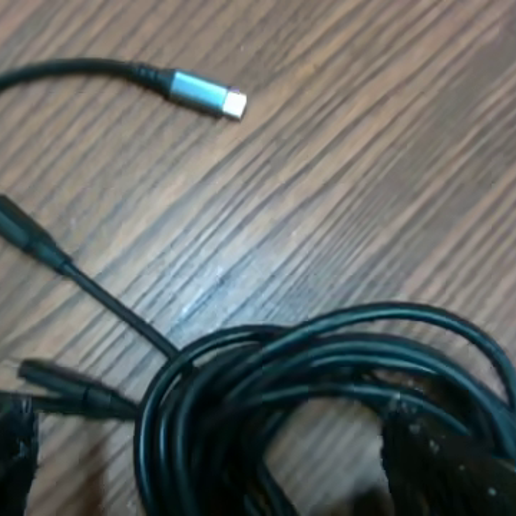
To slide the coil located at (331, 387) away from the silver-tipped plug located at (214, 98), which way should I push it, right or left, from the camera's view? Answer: right
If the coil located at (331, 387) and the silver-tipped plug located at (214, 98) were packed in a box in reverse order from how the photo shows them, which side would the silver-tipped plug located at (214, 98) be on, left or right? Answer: right
